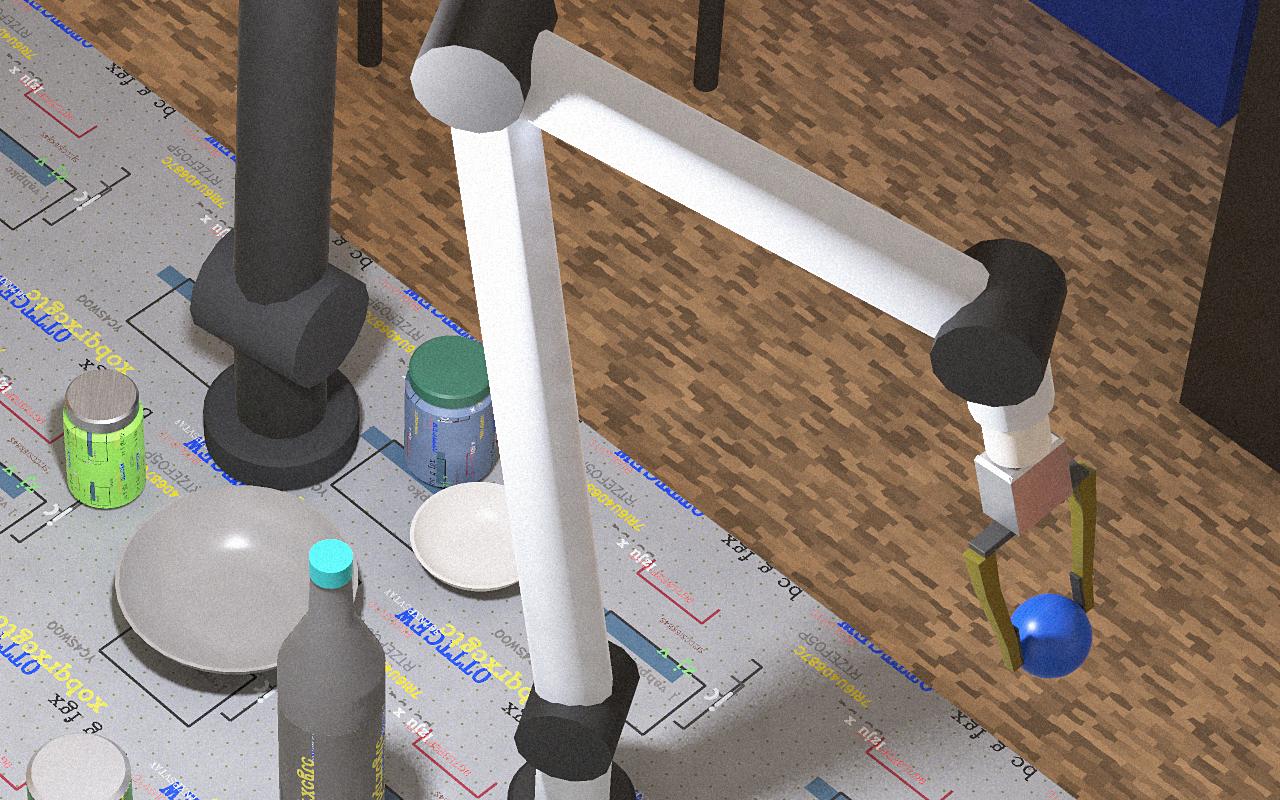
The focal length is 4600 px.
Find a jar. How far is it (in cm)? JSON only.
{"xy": [449, 412], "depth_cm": 350.5}
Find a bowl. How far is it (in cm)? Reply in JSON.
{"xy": [222, 575], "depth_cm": 350.0}
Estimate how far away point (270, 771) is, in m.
3.383
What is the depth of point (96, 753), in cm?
324.9
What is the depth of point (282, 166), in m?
3.342
